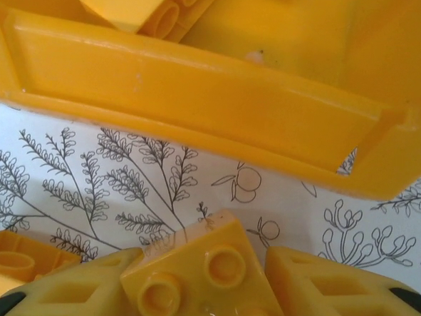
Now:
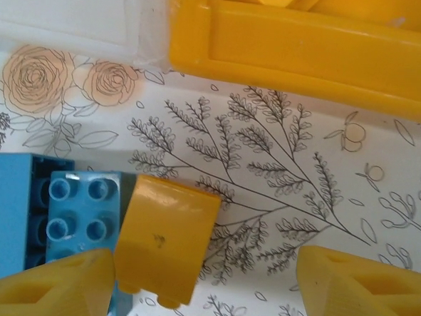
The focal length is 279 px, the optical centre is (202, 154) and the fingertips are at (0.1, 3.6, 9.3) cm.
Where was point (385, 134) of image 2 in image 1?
[284, 182]
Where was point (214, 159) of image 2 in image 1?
[75, 207]
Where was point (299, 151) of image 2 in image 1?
[180, 200]
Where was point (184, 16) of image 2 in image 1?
out of view
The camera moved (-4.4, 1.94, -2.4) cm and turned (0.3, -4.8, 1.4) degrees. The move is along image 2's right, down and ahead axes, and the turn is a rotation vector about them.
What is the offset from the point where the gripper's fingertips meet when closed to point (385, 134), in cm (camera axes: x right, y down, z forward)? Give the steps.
Same point in image 1: (284, 182)
Lens distortion: small
Corrected for the turn = (284, 182) rotated by (-0.3, 4.8, -1.4) degrees = (311, 182)
Parallax in x = 311 − 385 = -74 px
Pixels from centre = 311 − 202 = 109 px
Depth = (focal length × move right − pixels from centre × move ahead) / parallax = (279 × (-4.4) − 109 × (-2.4)) / (-74) = (-1227.6 − (-261.6)) / (-74) = -966 / (-74) = 13.1 cm
Right of the camera = (x − centre x) × depth / focal length = (385 − 202) × 13.1 / 279 = 8.6 cm
Down from the camera = (y − centre y) × depth / focal length = (134 − 154) × 13.1 / 279 = -0.9 cm
From the fingertips = (right, down, depth) − fingertips = (8.6, -0.9, 13.1) − (0.1, 3.6, 9.3) = (8.5, -4.5, 3.8) cm
Between the fingers? no
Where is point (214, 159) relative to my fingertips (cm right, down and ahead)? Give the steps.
Same point in image 1: (75, 207)
Lens distortion: small
Corrected for the turn = (75, 207) rotated by (-0.3, 4.8, -1.4) degrees = (103, 209)
Parallax in x = 103 − 214 = -111 px
Pixels from centre = 103 − 202 = -99 px
Depth = (focal length × move right − pixels from centre × move ahead) / parallax = (279 × (-4.4) − (-99) × (-2.4)) / (-111) = (-1227.6 − 237.6) / (-111) = -1465.2 / (-111) = 13.2 cm
Right of the camera = (x − centre x) × depth / focal length = (214 − 202) × 13.2 / 279 = 0.6 cm
Down from the camera = (y − centre y) × depth / focal length = (159 − 154) × 13.2 / 279 = 0.2 cm
From the fingertips = (right, down, depth) − fingertips = (0.6, 0.2, 13.2) − (0.1, 3.6, 9.3) = (0.5, -3.4, 3.9) cm
Between the fingers? no
